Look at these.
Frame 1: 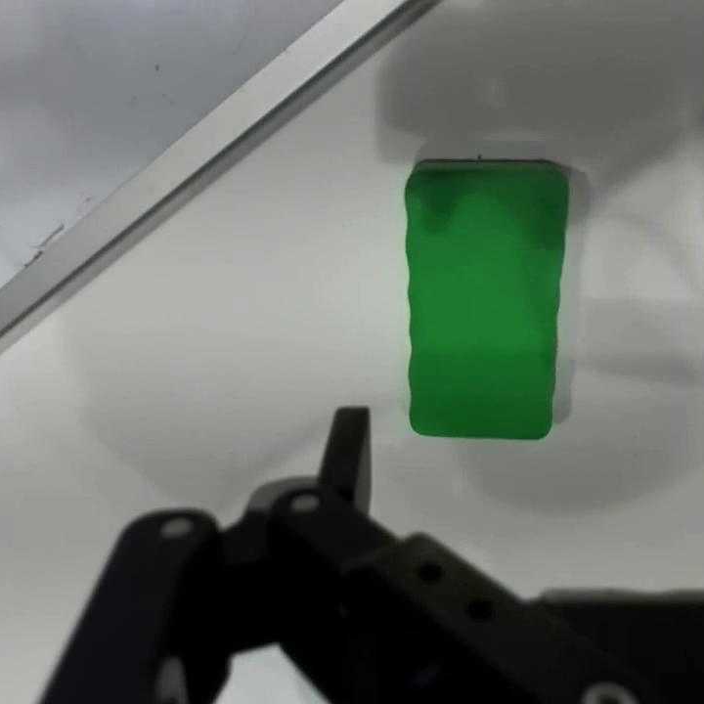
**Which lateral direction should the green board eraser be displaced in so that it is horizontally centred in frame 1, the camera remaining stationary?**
left

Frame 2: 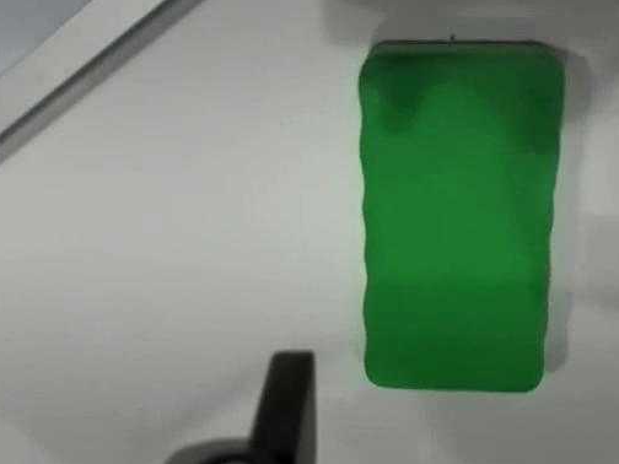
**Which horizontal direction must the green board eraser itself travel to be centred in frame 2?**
left

